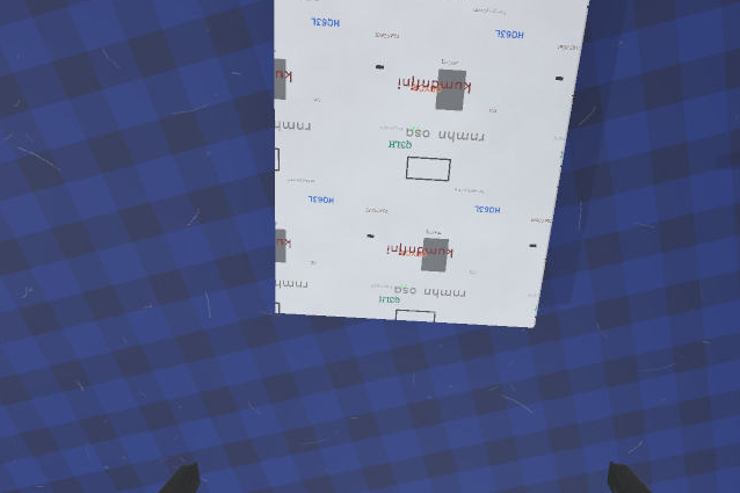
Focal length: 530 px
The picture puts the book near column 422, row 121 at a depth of 222 millimetres.
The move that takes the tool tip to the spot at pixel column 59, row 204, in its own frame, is 163 millimetres left, 7 millimetres up and 151 millimetres forward.
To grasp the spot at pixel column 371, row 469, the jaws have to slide left.
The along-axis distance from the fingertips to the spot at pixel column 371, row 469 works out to 147 millimetres.
